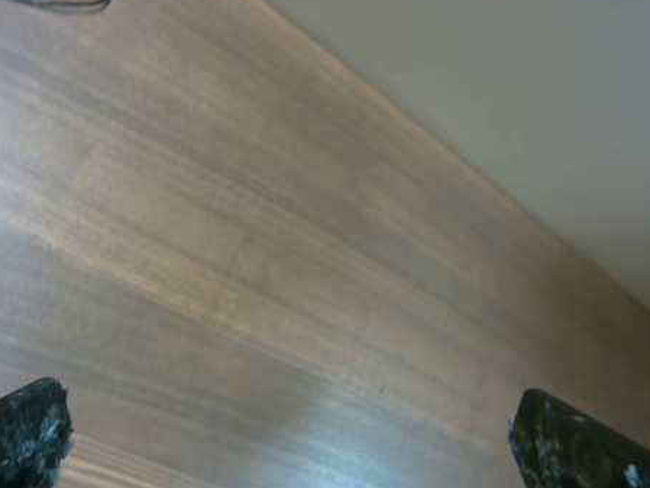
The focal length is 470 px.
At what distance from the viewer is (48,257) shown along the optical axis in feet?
1.19

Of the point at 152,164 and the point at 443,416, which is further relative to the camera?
the point at 443,416

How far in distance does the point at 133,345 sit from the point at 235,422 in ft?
0.38

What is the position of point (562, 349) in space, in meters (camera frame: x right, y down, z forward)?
(0.367, 0.164, 0.747)

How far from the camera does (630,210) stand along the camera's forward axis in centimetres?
72.3

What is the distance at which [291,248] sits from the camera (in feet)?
1.64

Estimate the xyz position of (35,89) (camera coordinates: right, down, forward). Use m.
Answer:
(-0.248, -0.133, 0.384)

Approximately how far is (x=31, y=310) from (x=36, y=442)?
0.32 m

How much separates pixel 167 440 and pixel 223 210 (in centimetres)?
21.5

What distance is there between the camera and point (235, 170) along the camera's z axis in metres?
0.48

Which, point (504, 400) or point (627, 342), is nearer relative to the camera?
point (504, 400)

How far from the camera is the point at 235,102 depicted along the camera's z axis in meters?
0.50

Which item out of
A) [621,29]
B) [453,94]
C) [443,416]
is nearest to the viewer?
[621,29]

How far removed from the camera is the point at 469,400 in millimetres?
602

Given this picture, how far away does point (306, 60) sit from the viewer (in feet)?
1.88

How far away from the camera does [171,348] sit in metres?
0.40

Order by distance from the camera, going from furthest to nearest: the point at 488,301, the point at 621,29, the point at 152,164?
the point at 488,301
the point at 621,29
the point at 152,164

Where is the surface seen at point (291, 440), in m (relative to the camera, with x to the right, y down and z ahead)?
(-0.032, 0.189, 0.449)

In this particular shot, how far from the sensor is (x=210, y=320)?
42.9cm

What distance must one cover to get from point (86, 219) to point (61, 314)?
0.08m

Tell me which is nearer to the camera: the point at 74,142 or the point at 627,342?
the point at 74,142

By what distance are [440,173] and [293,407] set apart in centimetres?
38.8

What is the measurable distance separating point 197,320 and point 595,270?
0.74 m
